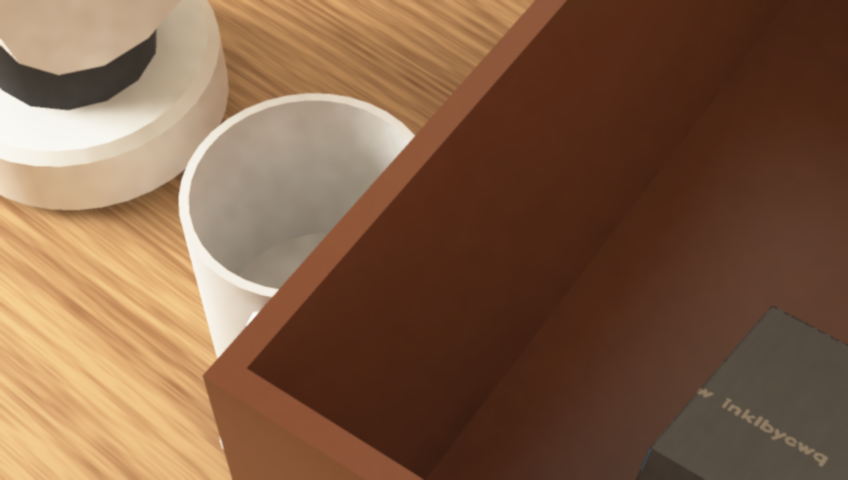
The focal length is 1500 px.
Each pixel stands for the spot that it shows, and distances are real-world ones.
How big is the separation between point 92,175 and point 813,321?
26.6 cm

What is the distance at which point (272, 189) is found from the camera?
52.7cm

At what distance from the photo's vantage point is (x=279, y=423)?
32.5 cm

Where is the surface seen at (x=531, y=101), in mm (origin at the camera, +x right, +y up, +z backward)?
(29, 38, -409)

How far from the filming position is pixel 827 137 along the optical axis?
579mm

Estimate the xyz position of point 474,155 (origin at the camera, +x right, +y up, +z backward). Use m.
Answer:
(0.013, 0.022, -0.392)

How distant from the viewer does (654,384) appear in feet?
1.701

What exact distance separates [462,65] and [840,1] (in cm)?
16.0

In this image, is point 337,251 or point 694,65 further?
point 694,65

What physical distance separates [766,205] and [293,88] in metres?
0.192

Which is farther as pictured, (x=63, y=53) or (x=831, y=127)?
(x=831, y=127)

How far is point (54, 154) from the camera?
1.779 ft

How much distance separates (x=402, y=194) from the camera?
1.189 ft

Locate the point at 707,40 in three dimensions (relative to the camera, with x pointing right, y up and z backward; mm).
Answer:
(102, 72, -539)

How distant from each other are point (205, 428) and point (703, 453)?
0.192 m

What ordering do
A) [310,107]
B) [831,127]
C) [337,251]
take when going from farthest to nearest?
[831,127], [310,107], [337,251]

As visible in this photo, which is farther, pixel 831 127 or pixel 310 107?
pixel 831 127

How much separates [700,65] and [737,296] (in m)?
0.085

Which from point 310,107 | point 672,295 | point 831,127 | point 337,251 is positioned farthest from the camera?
point 831,127

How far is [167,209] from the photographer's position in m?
0.569

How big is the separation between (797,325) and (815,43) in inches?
7.43

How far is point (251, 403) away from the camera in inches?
12.91

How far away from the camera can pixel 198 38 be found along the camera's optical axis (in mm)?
572
